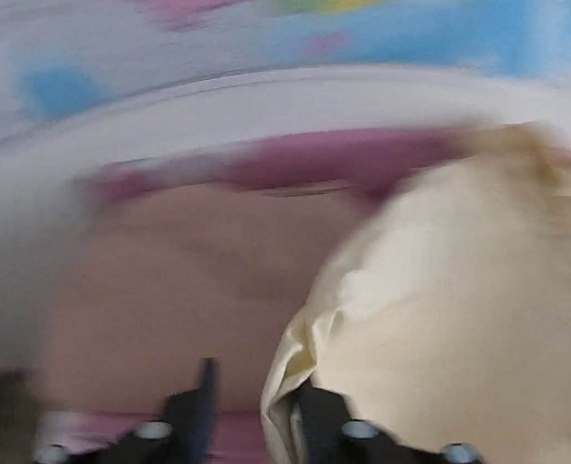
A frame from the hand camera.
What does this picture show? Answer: A blurry close view shows black gripper fingers by a cream cloth, with a pinkish-brown cloth, some magenta material and a pale rim behind it.
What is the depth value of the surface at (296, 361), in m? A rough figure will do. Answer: roughly 0.09 metres
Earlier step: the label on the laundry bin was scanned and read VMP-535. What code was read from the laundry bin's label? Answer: The label's code was VMP-535.
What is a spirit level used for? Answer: A spirit level is used to check whether a surface is level or upright.
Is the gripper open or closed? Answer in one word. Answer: Open
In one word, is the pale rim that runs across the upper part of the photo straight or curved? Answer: Curved
